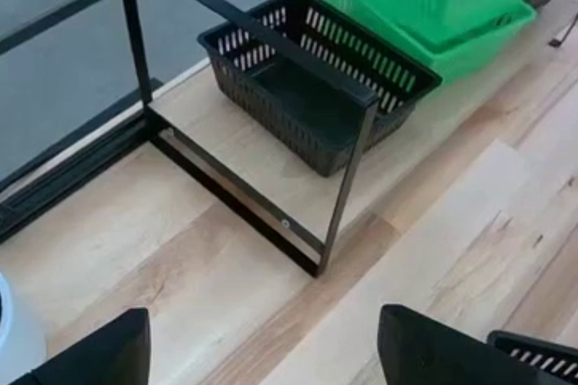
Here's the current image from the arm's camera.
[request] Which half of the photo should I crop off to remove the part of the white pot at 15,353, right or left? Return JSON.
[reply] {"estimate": "left"}
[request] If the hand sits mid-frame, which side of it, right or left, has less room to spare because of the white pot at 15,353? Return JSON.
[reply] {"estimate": "left"}
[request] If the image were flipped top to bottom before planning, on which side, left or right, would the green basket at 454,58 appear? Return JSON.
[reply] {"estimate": "right"}
